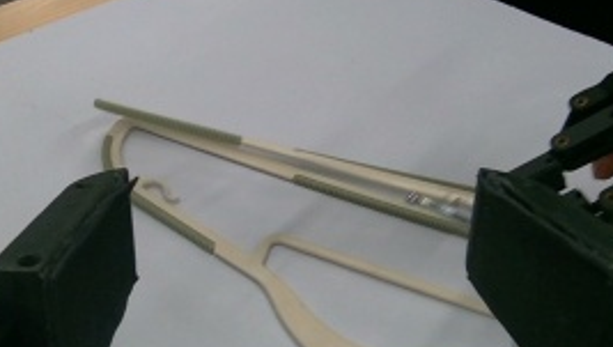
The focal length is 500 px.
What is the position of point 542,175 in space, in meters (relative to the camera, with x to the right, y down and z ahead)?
(0.109, 0.001, 0.245)

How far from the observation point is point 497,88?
1.440 feet

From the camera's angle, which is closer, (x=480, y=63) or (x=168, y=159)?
(x=168, y=159)

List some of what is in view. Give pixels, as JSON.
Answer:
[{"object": "hanger", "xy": [315, 334]}]

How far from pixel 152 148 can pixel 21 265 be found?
286 mm

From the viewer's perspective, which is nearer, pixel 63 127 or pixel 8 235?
pixel 8 235

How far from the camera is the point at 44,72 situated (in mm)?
380

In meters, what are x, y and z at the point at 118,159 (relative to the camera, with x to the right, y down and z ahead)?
(-0.127, -0.009, 0.324)

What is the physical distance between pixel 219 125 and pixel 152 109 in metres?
0.053

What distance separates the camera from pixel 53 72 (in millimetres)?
382

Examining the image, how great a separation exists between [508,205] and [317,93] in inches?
12.86

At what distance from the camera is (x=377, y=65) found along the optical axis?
0.442m

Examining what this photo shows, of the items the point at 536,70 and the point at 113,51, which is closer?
the point at 113,51

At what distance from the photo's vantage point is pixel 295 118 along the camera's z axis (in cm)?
38.1

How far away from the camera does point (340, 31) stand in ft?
1.556

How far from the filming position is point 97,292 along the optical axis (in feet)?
0.250

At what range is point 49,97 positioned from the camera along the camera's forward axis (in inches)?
14.23

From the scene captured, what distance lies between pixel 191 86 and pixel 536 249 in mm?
345
